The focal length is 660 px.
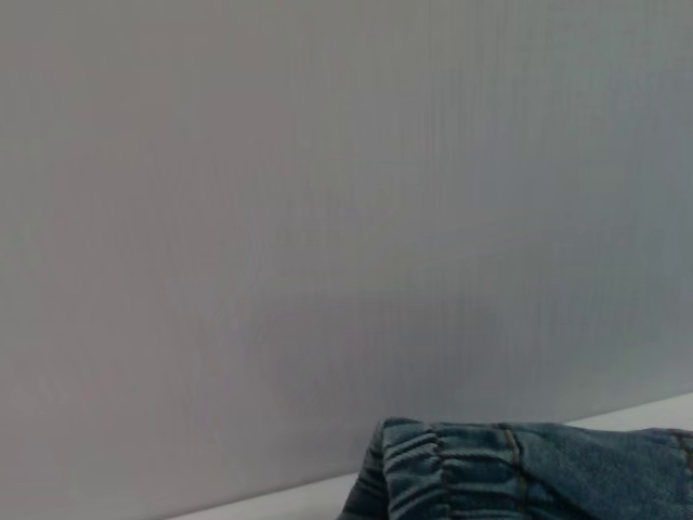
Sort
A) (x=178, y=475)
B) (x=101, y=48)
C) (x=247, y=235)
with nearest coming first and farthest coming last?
(x=101, y=48) → (x=247, y=235) → (x=178, y=475)

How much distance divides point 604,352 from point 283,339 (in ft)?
0.473

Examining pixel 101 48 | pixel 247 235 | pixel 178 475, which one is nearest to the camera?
pixel 101 48

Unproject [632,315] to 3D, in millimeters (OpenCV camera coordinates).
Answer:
(125, 22, 283)

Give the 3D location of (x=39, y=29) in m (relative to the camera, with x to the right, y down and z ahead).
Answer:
(-0.079, -0.062, 0.176)

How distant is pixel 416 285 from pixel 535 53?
0.296 feet

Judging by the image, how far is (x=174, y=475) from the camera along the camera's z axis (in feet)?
0.909

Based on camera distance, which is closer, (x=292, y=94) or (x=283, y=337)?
(x=292, y=94)

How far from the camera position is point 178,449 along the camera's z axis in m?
0.269

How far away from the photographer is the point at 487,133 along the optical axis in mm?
220

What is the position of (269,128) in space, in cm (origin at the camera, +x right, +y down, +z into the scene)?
(-2.1, -4.2, 20.3)

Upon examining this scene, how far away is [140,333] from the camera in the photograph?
0.768 feet

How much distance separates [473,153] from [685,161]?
0.275ft

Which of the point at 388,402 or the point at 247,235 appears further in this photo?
the point at 388,402

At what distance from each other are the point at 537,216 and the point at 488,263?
0.082 feet

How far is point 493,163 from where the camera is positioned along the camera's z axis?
0.226m

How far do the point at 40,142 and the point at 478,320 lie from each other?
17.0 centimetres

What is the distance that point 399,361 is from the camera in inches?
10.56

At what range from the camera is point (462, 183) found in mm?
228

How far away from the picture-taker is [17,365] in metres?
0.232

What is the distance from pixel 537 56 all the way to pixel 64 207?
0.505ft

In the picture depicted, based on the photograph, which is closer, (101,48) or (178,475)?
(101,48)

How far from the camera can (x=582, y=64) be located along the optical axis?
213mm
